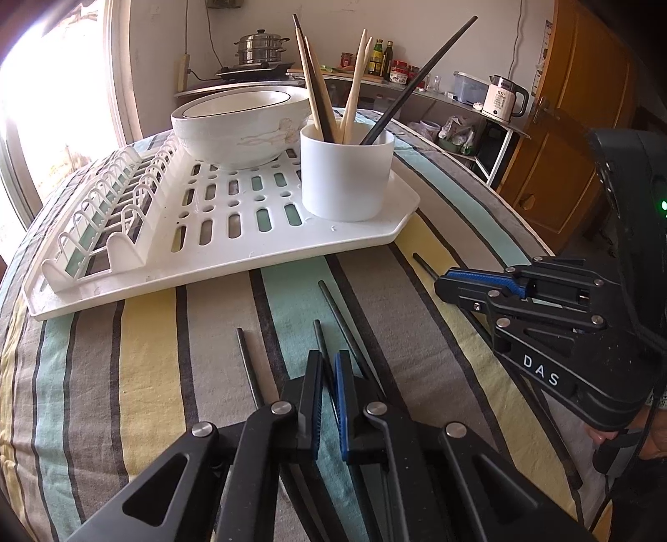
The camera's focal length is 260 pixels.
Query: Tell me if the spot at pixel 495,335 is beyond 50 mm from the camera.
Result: yes
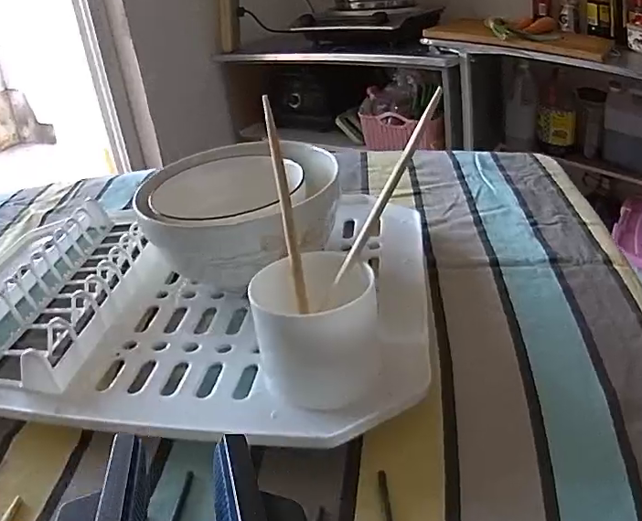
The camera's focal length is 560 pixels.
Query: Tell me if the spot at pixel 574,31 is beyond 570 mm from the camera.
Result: yes
